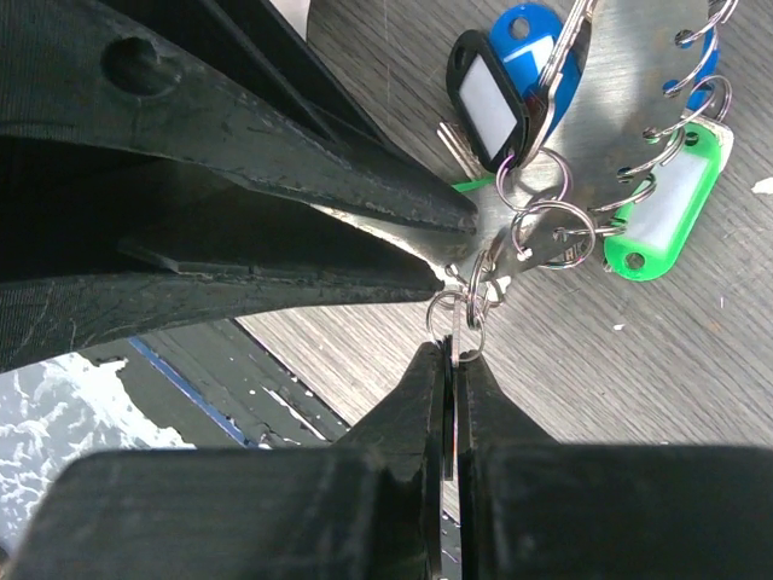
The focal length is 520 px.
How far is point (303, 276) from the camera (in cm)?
11.2
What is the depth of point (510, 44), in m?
0.148
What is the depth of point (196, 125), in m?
0.081
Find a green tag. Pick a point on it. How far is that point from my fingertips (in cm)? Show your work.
Where the fingertips would meet: pixel (452, 360), depth ≈ 14.9 cm
Green tag: pixel (641, 250), depth ≈ 15.5 cm
Ahead = object depth − fingertip depth = 15.5 − 14.9 = 0.6 cm
Right of the fingertips ≈ 5.6 cm
Down from the fingertips ≈ -3.2 cm
Total distance = √(ahead² + right² + down²) = √(0.6² + 5.6² + (-3.2)²) = 6.5 cm
